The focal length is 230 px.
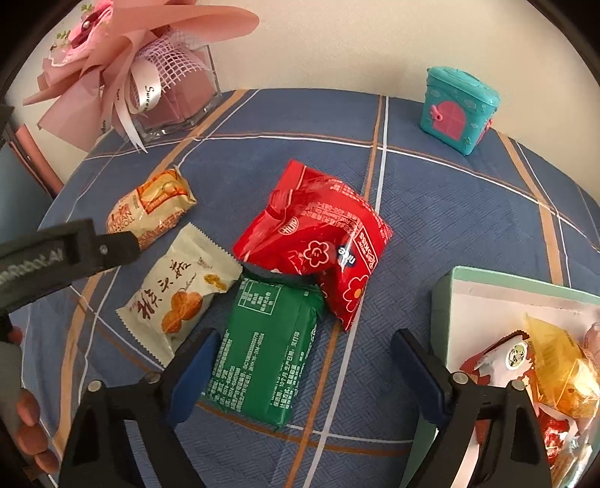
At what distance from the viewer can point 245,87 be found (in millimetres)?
301

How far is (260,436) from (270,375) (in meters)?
0.047

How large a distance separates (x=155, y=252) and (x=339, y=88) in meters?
0.335

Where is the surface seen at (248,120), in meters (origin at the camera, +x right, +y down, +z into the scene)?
(-0.070, -0.181, 0.242)

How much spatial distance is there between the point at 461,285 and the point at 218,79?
45.0 cm

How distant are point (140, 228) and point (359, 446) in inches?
8.24

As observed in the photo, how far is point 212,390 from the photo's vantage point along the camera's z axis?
0.095 metres

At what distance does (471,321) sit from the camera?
0.116 m

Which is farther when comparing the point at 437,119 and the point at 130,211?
the point at 437,119

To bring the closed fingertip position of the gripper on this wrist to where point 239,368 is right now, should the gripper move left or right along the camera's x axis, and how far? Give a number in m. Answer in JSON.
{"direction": "left", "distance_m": 0.032}

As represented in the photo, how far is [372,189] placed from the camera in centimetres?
16.9

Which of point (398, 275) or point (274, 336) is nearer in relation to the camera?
point (274, 336)

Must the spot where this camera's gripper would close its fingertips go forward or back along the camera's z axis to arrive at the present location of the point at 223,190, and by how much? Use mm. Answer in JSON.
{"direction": "forward", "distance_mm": 55}

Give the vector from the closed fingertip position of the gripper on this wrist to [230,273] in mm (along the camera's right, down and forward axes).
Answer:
(-45, -31, 4)

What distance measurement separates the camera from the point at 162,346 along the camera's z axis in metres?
0.120

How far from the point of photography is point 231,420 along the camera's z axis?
4.24 inches

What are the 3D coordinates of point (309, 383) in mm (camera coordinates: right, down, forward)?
(3, 66, 116)

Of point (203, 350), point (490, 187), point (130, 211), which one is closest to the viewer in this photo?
point (203, 350)

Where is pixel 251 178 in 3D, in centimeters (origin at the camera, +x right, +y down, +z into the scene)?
(-4.6, -7.4, 18.7)

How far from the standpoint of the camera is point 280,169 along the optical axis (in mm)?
188

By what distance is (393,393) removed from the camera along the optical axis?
0.108 meters

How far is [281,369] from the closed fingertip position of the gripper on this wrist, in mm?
35

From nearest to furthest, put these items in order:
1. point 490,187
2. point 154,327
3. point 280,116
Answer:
point 154,327
point 490,187
point 280,116

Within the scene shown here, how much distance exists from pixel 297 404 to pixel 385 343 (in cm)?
6.1

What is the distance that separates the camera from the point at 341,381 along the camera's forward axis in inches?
4.53

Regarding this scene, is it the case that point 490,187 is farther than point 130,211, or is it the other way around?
point 490,187

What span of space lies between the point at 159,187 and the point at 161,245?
0.158 ft
